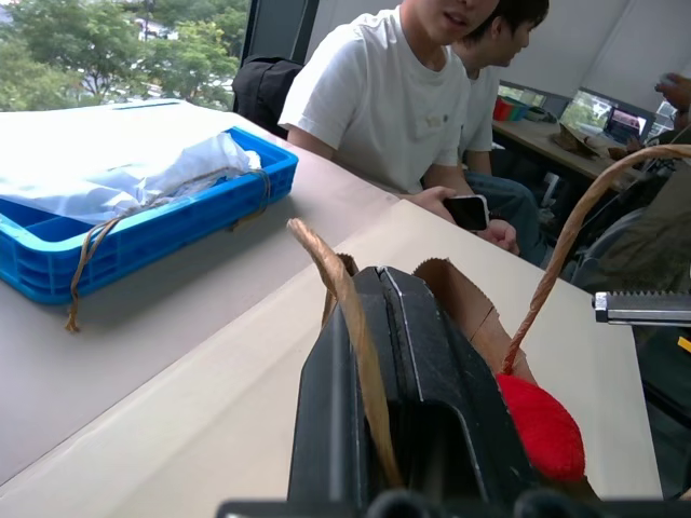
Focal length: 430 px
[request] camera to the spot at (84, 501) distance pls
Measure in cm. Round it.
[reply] 23 cm
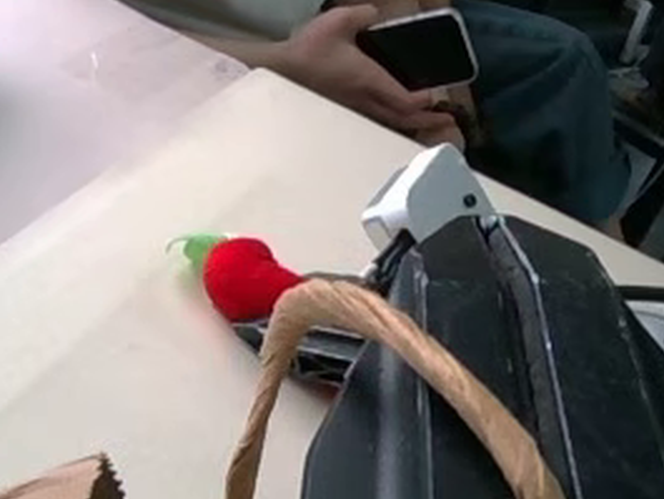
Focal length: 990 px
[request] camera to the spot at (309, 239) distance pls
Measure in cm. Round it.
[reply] 54 cm
